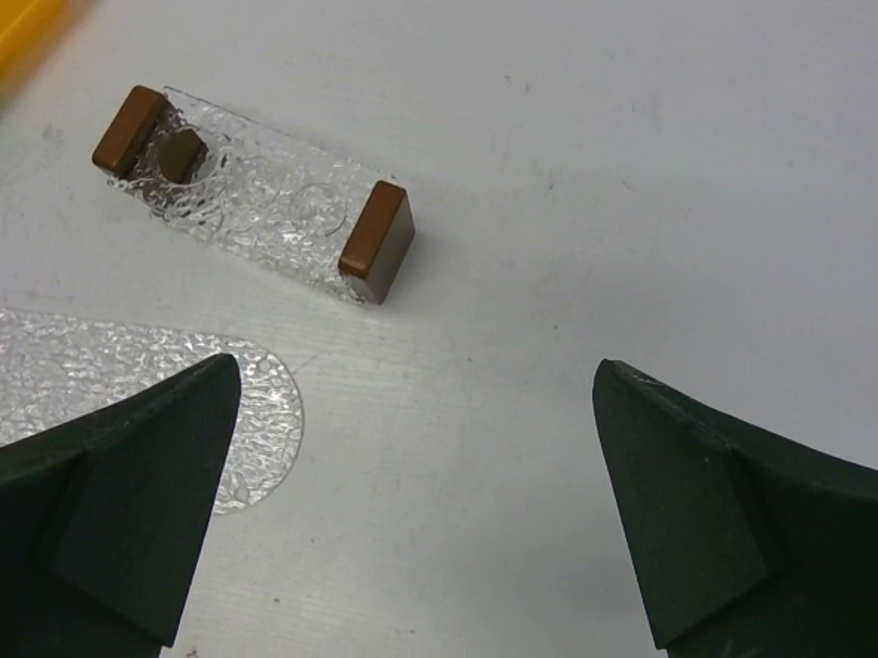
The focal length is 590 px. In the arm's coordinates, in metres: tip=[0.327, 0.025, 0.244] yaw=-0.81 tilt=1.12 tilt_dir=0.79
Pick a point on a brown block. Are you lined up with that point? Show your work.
Brown block: at (116, 152)
Going straight down, the gripper lands at: (440, 418)
Error right in the image ≈ -0.194 m
Error up in the image ≈ 0.154 m
Image right, in the arm's axes = (cos(yaw), sin(yaw)) = (cos(-0.81), sin(-0.81)) = (0.689, -0.724)
Image up, in the arm's axes = (-sin(yaw), cos(yaw)) = (0.724, 0.689)
Move = error right * image right + error up * image up = -0.194 * (0.689, -0.724) + 0.154 * (0.724, 0.689) = (-0.022, 0.247) m
Target = tip + move = (0.327, 0.025) + (-0.022, 0.247) = (0.305, 0.272) m
Length of the move = sqrt((-0.022)^2 + 0.247^2) = 0.248 m
Lined up (within 0.02 m)? 0.248 >= 0.02, so no
